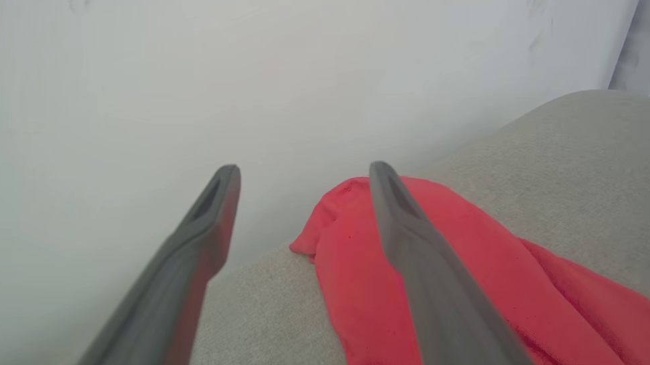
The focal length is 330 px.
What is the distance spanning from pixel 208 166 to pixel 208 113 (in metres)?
0.067

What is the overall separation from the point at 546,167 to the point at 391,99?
0.218 m

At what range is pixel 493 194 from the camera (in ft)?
1.225

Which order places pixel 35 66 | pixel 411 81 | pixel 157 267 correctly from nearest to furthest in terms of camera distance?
pixel 157 267 < pixel 35 66 < pixel 411 81

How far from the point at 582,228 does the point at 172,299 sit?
37.1 centimetres

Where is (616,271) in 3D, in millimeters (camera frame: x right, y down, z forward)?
(243, 74, 272)

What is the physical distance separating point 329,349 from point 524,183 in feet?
0.947

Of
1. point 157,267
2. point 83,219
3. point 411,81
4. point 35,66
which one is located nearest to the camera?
point 157,267

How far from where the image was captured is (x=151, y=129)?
348 mm

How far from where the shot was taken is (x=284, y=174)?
0.454m

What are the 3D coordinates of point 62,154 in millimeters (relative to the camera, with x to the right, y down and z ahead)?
(-268, -28, 321)

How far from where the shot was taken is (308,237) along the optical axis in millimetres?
345

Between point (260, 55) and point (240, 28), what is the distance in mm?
37

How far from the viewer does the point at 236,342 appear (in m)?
0.273

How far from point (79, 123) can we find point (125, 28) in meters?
0.107

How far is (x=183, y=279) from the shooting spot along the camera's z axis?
6.9 centimetres

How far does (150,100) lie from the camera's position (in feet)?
1.093

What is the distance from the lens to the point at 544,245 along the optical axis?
0.995 ft

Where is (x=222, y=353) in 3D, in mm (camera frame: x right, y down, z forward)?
(-81, 135, 267)

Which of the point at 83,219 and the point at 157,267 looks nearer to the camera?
the point at 157,267

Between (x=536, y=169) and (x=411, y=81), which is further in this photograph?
(x=411, y=81)

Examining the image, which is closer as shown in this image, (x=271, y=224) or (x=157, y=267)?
(x=157, y=267)

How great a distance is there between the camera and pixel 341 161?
1.605ft
